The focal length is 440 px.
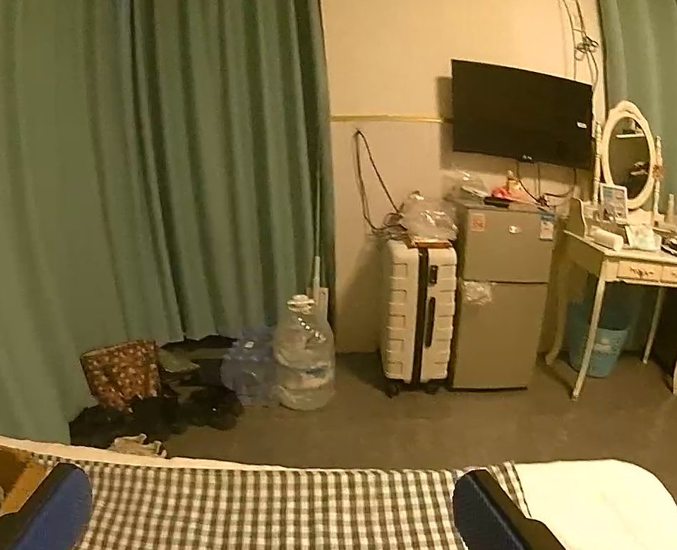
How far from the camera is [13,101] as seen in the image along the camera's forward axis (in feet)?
3.316

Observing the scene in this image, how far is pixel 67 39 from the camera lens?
126.1 cm

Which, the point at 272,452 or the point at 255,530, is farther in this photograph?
the point at 272,452

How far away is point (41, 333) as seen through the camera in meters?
1.196

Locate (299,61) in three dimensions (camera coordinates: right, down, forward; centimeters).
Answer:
(-14.4, -98.4, 182.4)

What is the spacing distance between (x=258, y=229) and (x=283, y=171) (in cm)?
31.5

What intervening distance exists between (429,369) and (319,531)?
53.51 inches

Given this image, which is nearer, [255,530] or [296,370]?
[255,530]

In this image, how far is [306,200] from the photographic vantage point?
202.0cm

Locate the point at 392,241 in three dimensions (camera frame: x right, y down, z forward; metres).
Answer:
(0.211, -0.135, 1.706)

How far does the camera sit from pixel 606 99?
1715 mm

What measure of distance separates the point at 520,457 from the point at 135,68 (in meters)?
2.360

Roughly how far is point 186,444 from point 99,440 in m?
0.338

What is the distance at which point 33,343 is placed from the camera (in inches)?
43.11

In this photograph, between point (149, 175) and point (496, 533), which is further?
point (149, 175)

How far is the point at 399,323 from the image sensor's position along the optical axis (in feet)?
5.580

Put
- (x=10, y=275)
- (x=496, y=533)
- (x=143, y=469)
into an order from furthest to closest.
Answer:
(x=10, y=275)
(x=143, y=469)
(x=496, y=533)

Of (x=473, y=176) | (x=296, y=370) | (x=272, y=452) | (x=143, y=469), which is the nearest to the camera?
(x=143, y=469)

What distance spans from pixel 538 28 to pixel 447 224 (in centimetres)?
114.2

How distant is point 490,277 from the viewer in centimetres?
163.5

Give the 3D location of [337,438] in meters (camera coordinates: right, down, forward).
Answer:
(0.006, 0.595, 1.525)

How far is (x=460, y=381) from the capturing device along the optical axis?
1779 mm

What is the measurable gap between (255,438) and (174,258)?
104.8 centimetres
